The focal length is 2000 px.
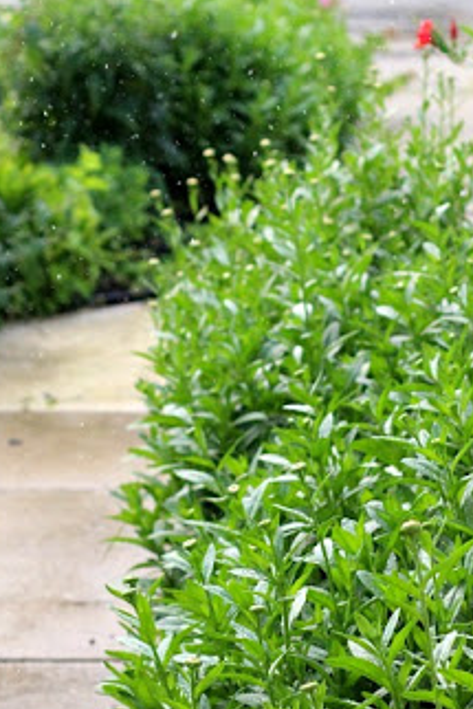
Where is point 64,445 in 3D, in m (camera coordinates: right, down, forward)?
(-0.43, 0.23, 5.04)

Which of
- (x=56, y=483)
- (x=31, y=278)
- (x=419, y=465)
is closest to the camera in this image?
(x=419, y=465)

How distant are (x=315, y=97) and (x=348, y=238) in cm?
209

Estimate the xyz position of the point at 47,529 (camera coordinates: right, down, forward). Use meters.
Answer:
(-0.43, 0.39, 4.53)

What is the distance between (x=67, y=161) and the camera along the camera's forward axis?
269 inches

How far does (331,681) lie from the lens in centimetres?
244

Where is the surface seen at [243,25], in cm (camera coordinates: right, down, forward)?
(2, -115, 698)

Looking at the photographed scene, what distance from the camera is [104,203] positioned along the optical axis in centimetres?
641

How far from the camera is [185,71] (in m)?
6.77

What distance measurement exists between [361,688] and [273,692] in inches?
9.0

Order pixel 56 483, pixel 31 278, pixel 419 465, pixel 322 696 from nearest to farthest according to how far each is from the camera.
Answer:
pixel 322 696, pixel 419 465, pixel 56 483, pixel 31 278

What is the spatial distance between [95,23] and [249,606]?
181 inches

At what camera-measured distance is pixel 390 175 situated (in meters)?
4.52

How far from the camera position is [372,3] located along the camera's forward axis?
38.0ft

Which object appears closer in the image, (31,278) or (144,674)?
(144,674)

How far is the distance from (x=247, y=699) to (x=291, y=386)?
1034 mm

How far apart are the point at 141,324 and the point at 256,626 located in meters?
3.61

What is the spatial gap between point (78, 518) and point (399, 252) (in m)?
1.00

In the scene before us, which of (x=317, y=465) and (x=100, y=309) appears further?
(x=100, y=309)

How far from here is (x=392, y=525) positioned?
2.65 meters

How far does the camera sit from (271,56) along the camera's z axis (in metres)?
6.93

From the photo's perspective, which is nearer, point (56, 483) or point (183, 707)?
point (183, 707)

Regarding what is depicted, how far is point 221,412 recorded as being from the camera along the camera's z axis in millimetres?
3430
